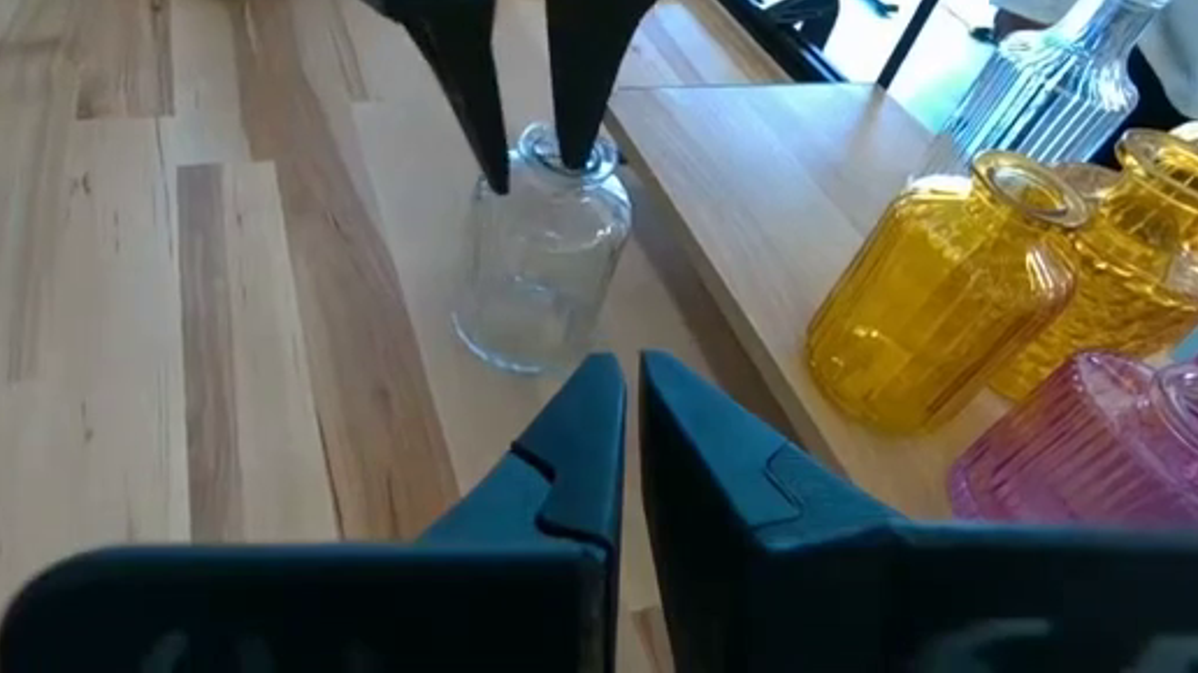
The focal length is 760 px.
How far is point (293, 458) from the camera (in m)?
0.266
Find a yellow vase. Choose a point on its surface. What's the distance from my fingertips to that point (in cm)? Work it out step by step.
Where the fingertips would meet: pixel (632, 384), depth: about 10.9 cm
Yellow vase: pixel (957, 277), depth: about 23.1 cm
Forward = object depth - fingertip depth = 23.1 - 10.9 = 12.2 cm
Right of the fingertips: about 11.2 cm
Down from the fingertips: about -1.2 cm
Total distance = sqrt(forward^2 + right^2 + down^2) = sqrt(12.2^2 + 11.2^2 + (-1.2)^2) = 16.6 cm
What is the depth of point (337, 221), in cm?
35.2
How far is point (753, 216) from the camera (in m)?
0.349
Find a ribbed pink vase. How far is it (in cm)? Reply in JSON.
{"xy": [1138, 449], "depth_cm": 20.1}
